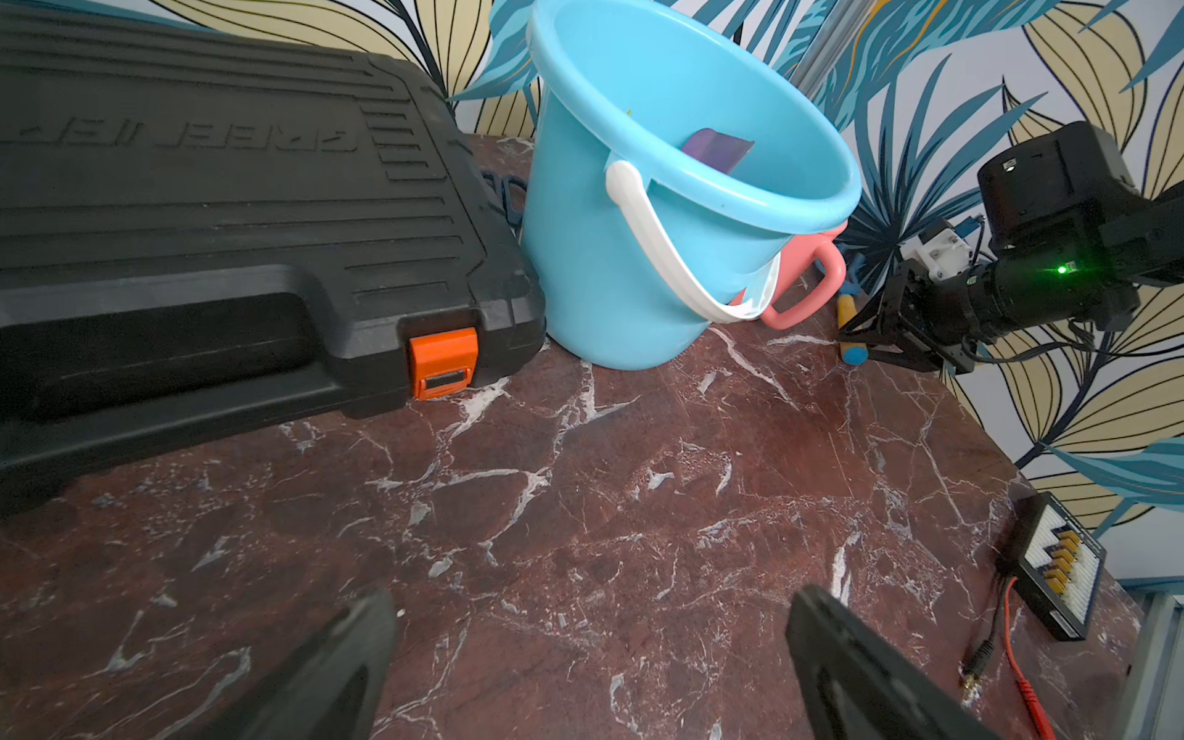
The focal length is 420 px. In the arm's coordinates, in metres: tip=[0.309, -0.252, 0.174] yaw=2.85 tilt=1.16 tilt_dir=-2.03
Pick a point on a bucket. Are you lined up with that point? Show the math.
Bucket: at (590, 289)
Where the gripper would land if lowered straight down: (477, 663)
Gap right in the picture ≈ 0.030 m
Gap up in the picture ≈ 0.190 m
Picture right, in the arm's axes = (cos(yaw), sin(yaw)) = (cos(2.85), sin(2.85)) = (-0.958, 0.287)
Picture up, in the arm's axes = (-sin(yaw), cos(yaw)) = (-0.287, -0.958)
Move = gap right × picture right + gap up × picture up = 0.030 × (-0.958, 0.287) + 0.190 × (-0.287, -0.958) = (-0.083, -0.173) m
Target = tip + move = (0.309, -0.252) + (-0.083, -0.173) = (0.226, -0.425) m
Distance to move = √((-0.083)² + (-0.173)²) = 0.192 m
Lined up (within 0.02 m)? 0.192 ≥ 0.02, so no
